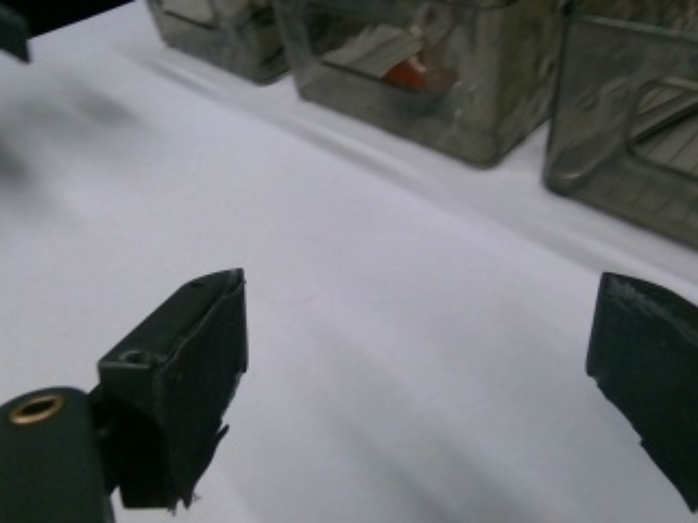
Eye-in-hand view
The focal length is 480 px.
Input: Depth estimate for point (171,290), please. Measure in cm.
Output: 20.6 cm
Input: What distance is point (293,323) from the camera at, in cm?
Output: 18.2 cm
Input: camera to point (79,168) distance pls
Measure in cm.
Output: 29.4 cm
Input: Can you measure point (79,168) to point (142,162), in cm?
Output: 4.2 cm
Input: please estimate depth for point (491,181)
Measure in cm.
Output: 21.8 cm
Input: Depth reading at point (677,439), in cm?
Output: 6.9 cm
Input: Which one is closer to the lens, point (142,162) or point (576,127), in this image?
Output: point (576,127)
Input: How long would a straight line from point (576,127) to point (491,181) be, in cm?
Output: 4.7 cm
